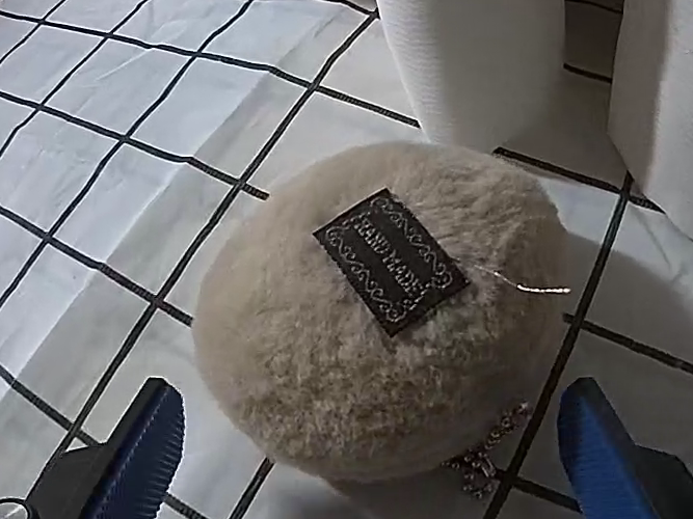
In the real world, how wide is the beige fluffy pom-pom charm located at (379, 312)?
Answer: 6.8 centimeters.
